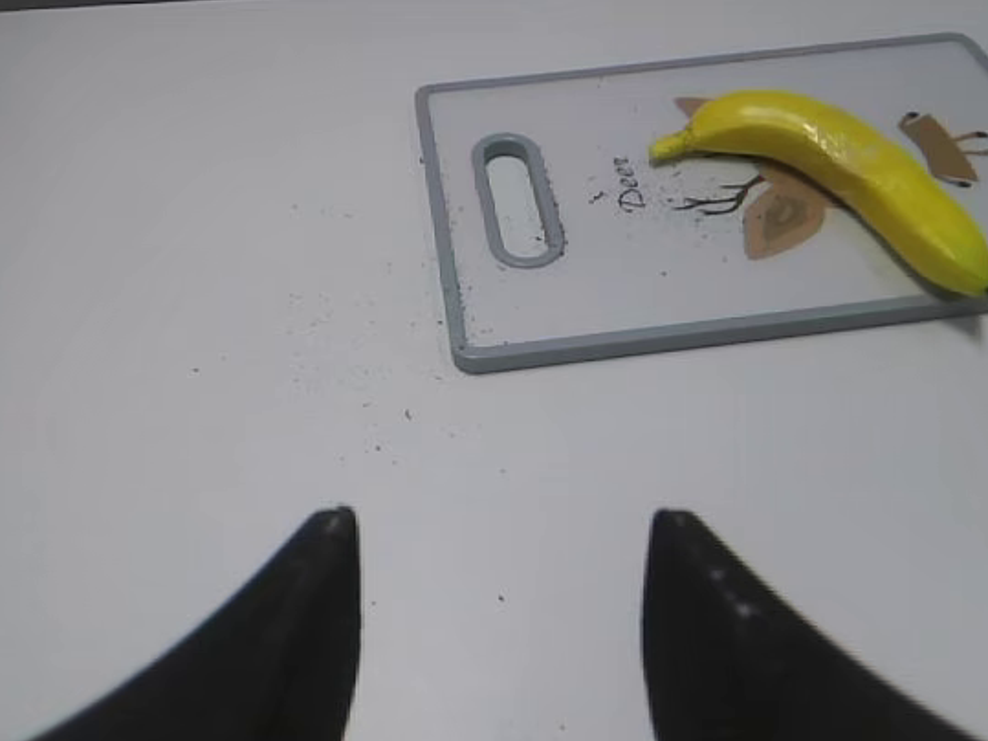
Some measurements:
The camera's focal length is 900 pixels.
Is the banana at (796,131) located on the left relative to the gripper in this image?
nope
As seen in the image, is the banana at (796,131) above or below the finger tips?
The banana at (796,131) appears above the finger tips in the image.
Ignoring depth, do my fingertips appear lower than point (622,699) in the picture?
Nope.
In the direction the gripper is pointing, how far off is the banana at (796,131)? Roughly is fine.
39 centimeters or so.
